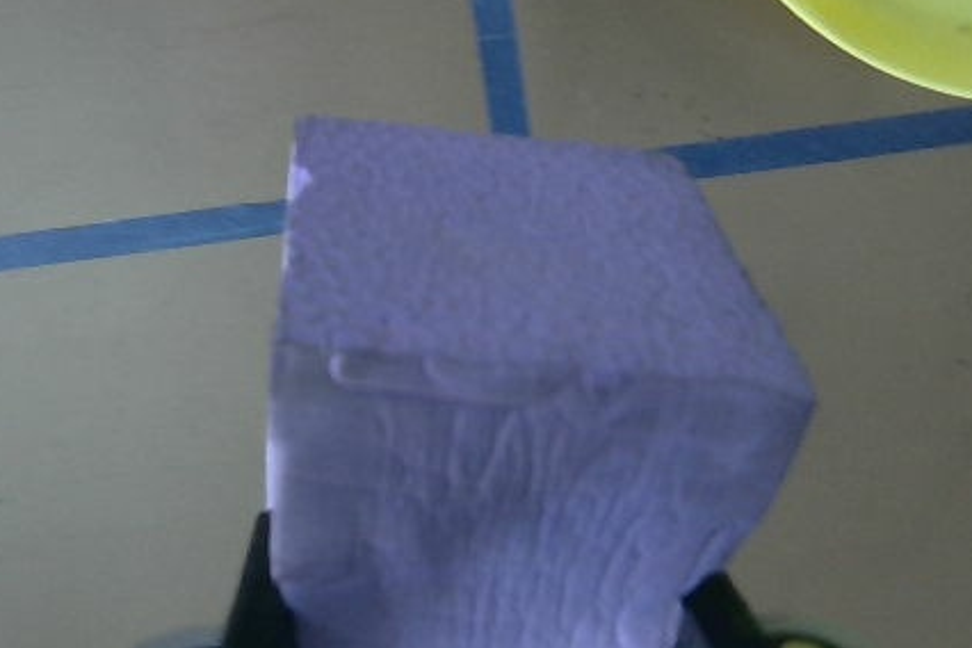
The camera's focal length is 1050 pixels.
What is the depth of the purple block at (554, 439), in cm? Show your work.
Real size ≈ 5.7 cm
Edge pixels: (271, 415), (787, 460)
Apparent size = √((787 - 271)² + (460 - 415)²) = 518 px
Depth = focal length × real size / apparent size = 1050 × 5.7 / 518 = 11.6 cm
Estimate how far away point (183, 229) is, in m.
0.281
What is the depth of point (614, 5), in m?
0.257
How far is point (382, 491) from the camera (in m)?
0.116
